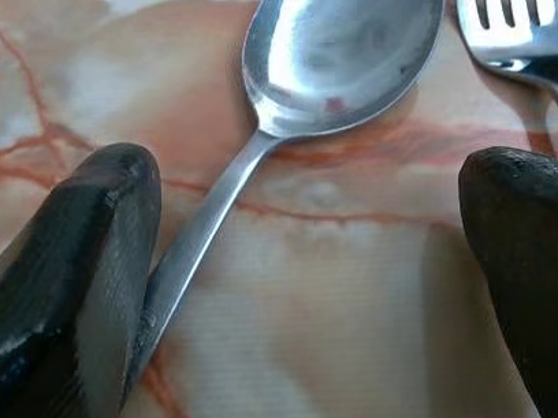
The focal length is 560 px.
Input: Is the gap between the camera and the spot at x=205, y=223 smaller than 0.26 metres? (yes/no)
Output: Yes
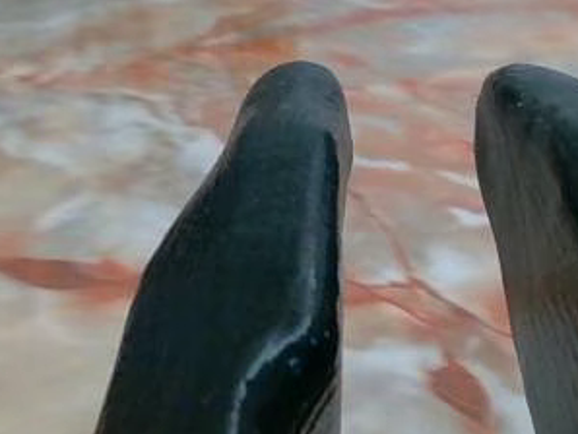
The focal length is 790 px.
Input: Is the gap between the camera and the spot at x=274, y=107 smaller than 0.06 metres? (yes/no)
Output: No
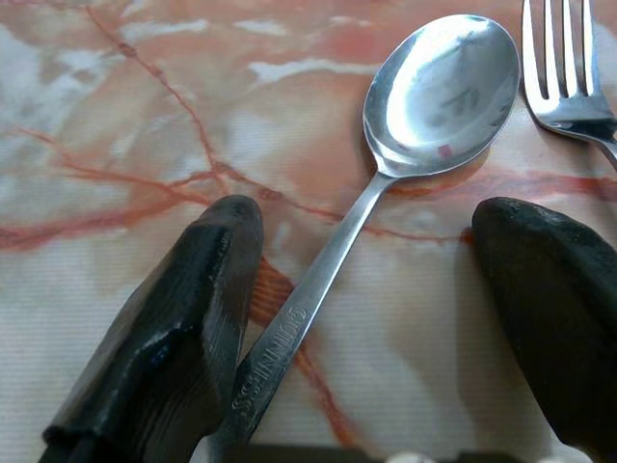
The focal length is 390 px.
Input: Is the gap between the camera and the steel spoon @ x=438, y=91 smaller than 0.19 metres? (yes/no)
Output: Yes
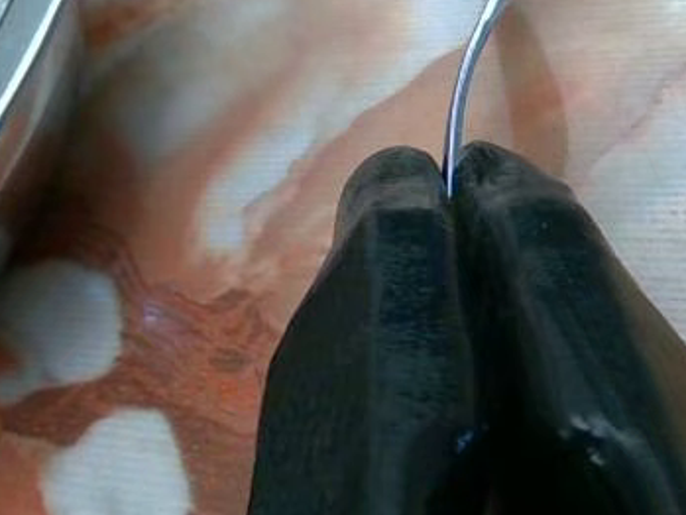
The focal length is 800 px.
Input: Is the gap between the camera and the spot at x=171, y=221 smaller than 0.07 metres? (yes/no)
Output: No
